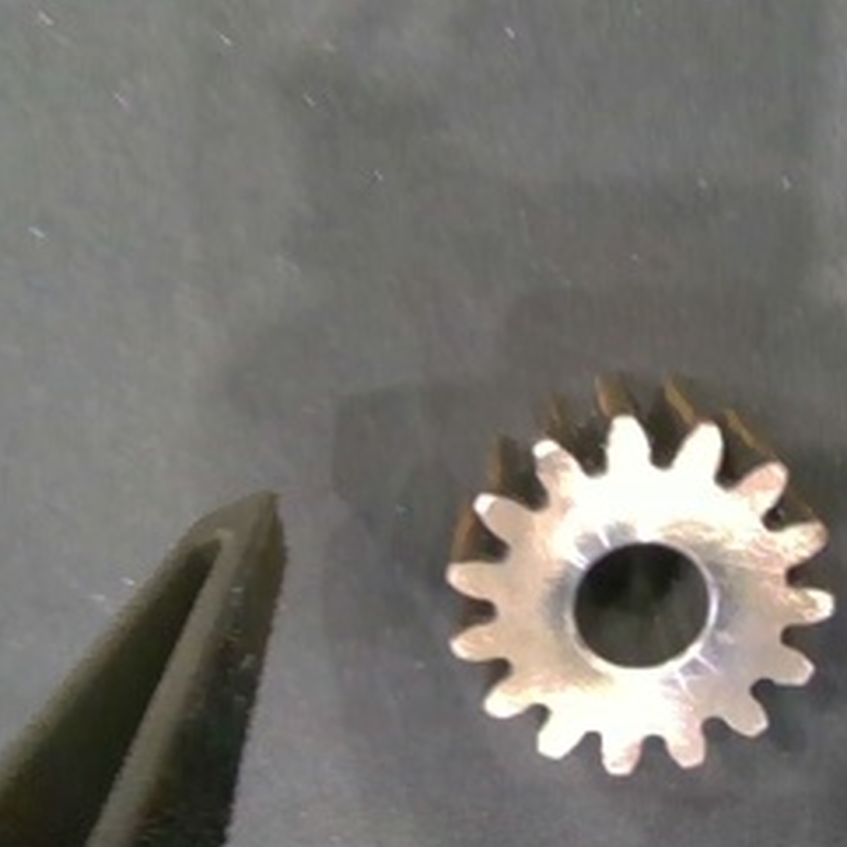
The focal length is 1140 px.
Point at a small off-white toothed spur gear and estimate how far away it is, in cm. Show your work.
Position in the image: (600, 509)
Endpoints: (508, 666), (784, 487)
Span in the image = sqrt((784 - 508)**2 + (666 - 487)**2) = 329 px
True span ~ 3.6 cm
Distance from the camera = focal length * true span / span in the image = 1140 * 3.6 / 329 = 12.5 cm
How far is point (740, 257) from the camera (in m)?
0.136
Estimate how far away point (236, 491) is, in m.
0.145
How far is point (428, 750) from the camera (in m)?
0.161
